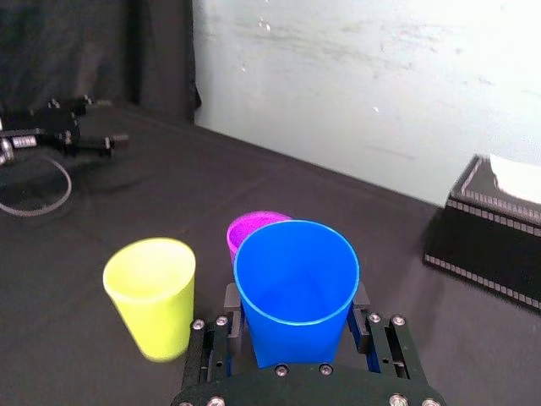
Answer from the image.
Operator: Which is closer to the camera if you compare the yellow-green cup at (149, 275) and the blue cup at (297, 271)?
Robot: The blue cup, I think.
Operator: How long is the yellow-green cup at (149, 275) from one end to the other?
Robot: I'd guess 0.098m.
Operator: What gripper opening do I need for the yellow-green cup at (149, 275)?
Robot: Just about 0.055m.
